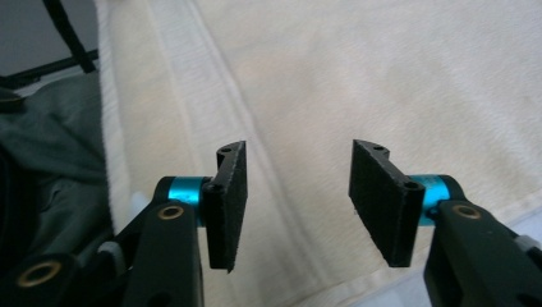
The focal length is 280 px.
(1) Which is the more distant of the surface at x=487, y=64 and the surface at x=244, y=36? Reply in plain English.
Solution: I'd go with the surface at x=244, y=36.
(2) Is it more than 500mm from the camera to the towel at pixel x=357, y=77? Yes or no?
Solution: no
(3) Looking at this photo, what's the depth of the surface at x=229, y=67? Reply in plain English.
Solution: 224mm or so.
(4) camera to the surface at x=79, y=108 distance pls
Reply in plain English.
Solution: Depth: 318mm.
(5) Between the surface at x=53, y=183 and the towel at pixel x=357, y=77, how far is it? Reply in plain English.
Solution: My estimate is 304mm.
(6) Which is the more distant of the surface at x=471, y=183 and the surface at x=53, y=183? Reply in plain English.
Solution: The surface at x=53, y=183 is further.
(7) How far is the surface at x=487, y=64 to the surface at x=55, y=132? Reply in plain English.
Solution: Approximately 399mm.
